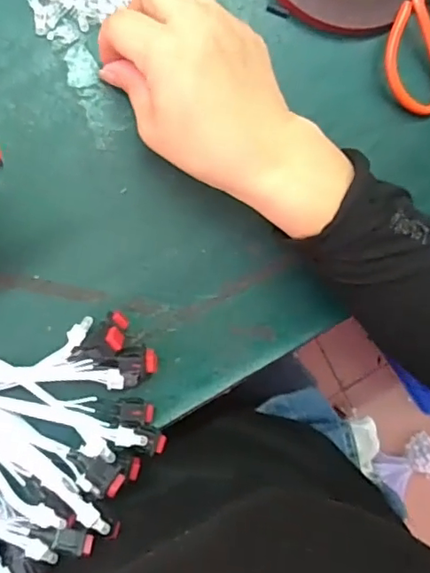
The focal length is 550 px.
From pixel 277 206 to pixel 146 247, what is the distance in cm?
8.4

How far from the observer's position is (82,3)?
31.2 centimetres

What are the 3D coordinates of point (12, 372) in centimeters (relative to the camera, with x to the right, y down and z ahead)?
(-10.9, 4.6, 29.7)

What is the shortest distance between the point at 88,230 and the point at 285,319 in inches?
5.21

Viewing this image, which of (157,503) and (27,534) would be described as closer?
(27,534)

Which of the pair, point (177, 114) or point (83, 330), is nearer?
point (177, 114)

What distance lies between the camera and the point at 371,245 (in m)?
0.291

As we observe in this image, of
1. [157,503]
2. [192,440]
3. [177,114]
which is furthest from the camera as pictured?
[192,440]

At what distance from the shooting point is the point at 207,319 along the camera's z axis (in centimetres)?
33.6

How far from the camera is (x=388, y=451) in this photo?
1.294 meters

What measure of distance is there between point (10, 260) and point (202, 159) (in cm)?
12.6

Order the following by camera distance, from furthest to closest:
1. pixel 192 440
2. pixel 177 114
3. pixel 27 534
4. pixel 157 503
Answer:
pixel 192 440, pixel 157 503, pixel 27 534, pixel 177 114

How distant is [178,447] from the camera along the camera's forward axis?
0.373 meters

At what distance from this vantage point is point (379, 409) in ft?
4.141

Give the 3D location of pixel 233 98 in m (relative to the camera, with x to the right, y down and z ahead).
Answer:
(0.009, -0.091, 0.261)

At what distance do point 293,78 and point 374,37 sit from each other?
0.061m

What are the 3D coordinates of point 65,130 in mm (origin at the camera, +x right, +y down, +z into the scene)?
(-88, -92, 316)

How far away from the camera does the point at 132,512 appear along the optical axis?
12.86 inches

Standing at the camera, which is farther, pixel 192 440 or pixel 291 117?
pixel 192 440

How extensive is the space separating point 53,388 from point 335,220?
175mm

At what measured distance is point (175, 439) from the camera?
0.380m

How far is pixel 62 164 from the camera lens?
1.037 ft

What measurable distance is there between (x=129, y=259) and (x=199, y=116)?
99 mm
